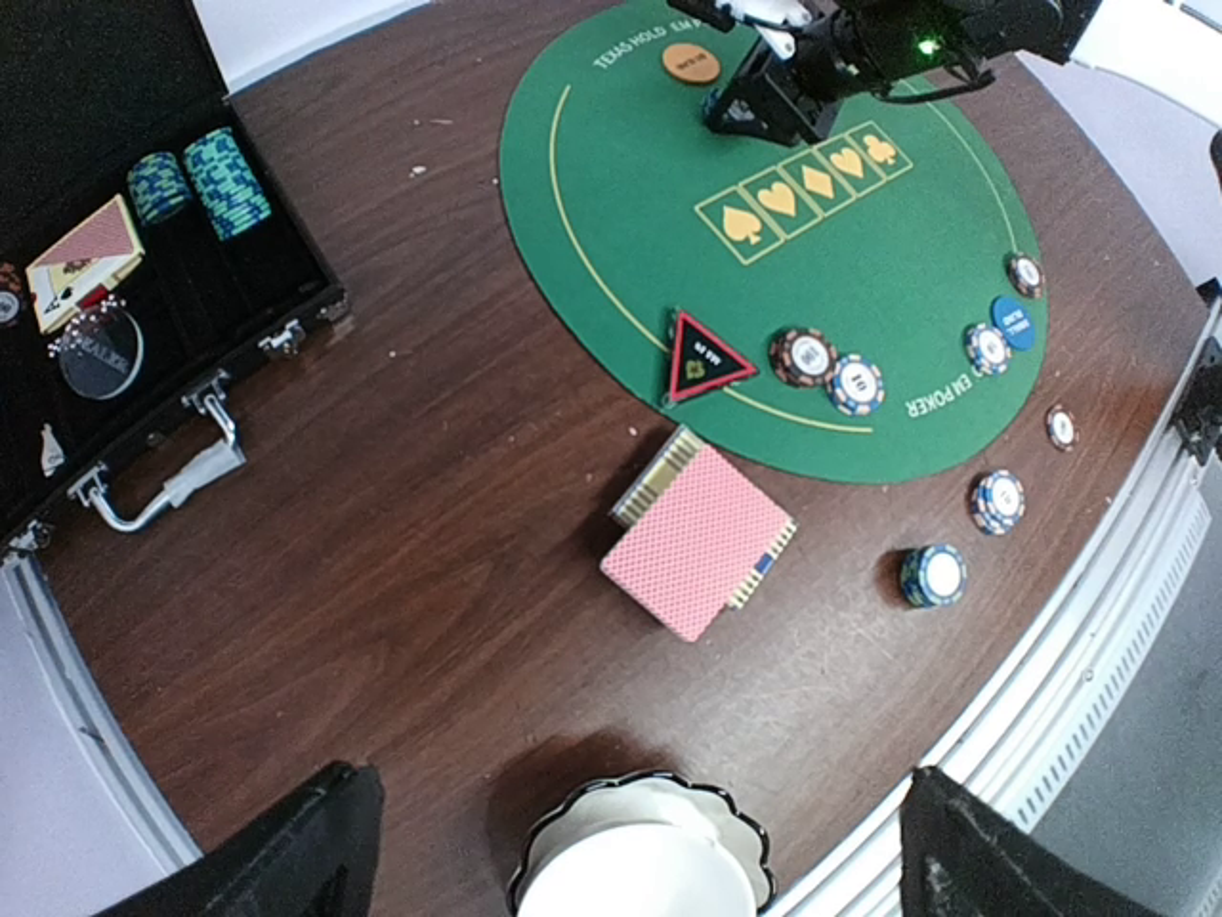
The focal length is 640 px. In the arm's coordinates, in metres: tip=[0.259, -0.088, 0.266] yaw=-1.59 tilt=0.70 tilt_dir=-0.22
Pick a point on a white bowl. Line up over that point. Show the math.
White bowl: at (642, 870)
Spot straight below the gripper: (553, 689)
Error right in the picture ≈ 0.037 m
Error up in the picture ≈ -0.081 m
Picture right, in the arm's axes = (cos(yaw), sin(yaw)) = (cos(-1.59), sin(-1.59)) = (-0.019, -1.000)
Picture up, in the arm's axes = (-sin(yaw), cos(yaw)) = (1.000, -0.019)
Move = error right * picture right + error up * picture up = 0.037 * (-0.019, -1.000) + (-0.081) * (1.000, -0.019) = (-0.082, -0.035) m
Goal = tip + move = (0.259, -0.088) + (-0.082, -0.035) = (0.177, -0.123) m
Length of the move = sqrt((-0.082)^2 + (-0.035)^2) = 0.089 m
Already lined up (within 0.02 m)? 0.089 >= 0.02, so no
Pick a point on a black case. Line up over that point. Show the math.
Black case: at (252, 285)
Spot straight below the gripper: (553, 689)
Error right in the picture ≈ -0.200 m
Error up in the picture ≈ 0.226 m
Picture right, in the arm's axes = (cos(yaw), sin(yaw)) = (cos(-1.59), sin(-1.59)) = (-0.019, -1.000)
Picture up, in the arm's axes = (-sin(yaw), cos(yaw)) = (1.000, -0.019)
Move = error right * picture right + error up * picture up = -0.200 * (-0.019, -1.000) + 0.226 * (1.000, -0.019) = (0.230, 0.196) m
Goal = tip + move = (0.259, -0.088) + (0.230, 0.196) = (0.489, 0.108) m
Length of the move = sqrt(0.230^2 + 0.196^2) = 0.302 m
Already lined up (within 0.02 m)? 0.302 >= 0.02, so no
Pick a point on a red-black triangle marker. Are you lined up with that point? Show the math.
Red-black triangle marker: at (707, 363)
Spot straight below the gripper: (553, 689)
Error right in the picture ≈ 0.086 m
Error up in the picture ≈ 0.193 m
Picture right, in the arm's axes = (cos(yaw), sin(yaw)) = (cos(-1.59), sin(-1.59)) = (-0.019, -1.000)
Picture up, in the arm's axes = (-sin(yaw), cos(yaw)) = (1.000, -0.019)
Move = error right * picture right + error up * picture up = 0.086 * (-0.019, -1.000) + 0.193 * (1.000, -0.019) = (0.191, -0.090) m
Goal = tip + move = (0.259, -0.088) + (0.191, -0.090) = (0.450, -0.178) m
Length of the move = sqrt(0.191^2 + (-0.090)^2) = 0.211 m
Lined up (within 0.02 m)? 0.211 >= 0.02, so no
